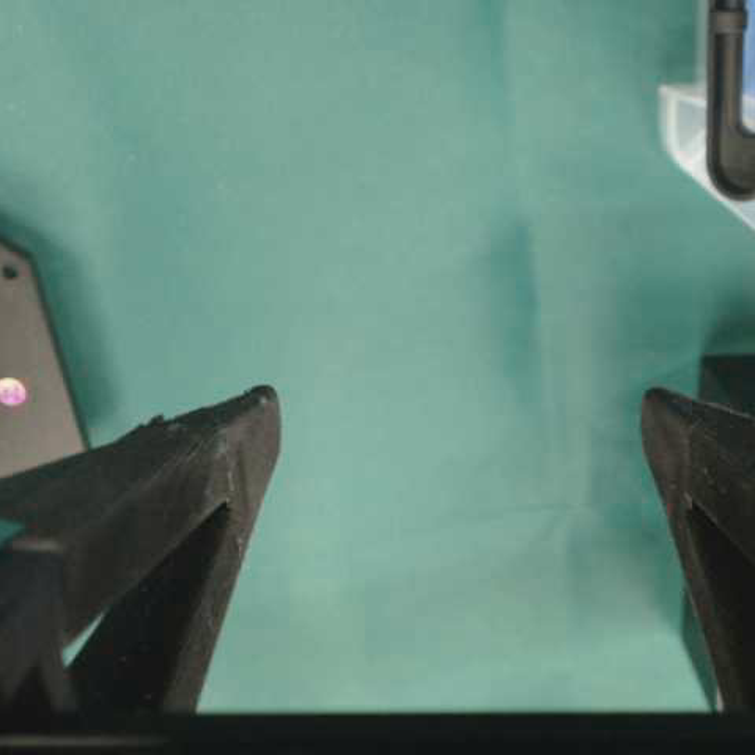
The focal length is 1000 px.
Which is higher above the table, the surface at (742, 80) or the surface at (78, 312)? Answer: surface at (742, 80)
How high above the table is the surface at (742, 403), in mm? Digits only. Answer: 41
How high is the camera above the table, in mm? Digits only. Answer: 366
